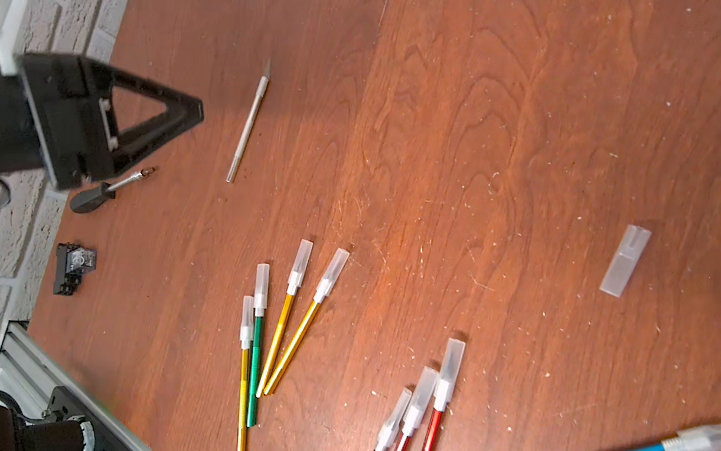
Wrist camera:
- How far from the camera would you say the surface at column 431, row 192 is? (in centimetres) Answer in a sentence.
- The range from the camera to the surface at column 431, row 192 is 31.9 centimetres.
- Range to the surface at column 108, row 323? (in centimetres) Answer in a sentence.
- From the lens, the surface at column 108, row 323 is about 50.5 centimetres away.
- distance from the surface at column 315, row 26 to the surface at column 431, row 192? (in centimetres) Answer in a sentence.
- The 3D distance between the surface at column 315, row 26 and the surface at column 431, row 192 comes to 22.3 centimetres.
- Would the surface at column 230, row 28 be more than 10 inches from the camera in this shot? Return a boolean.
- true
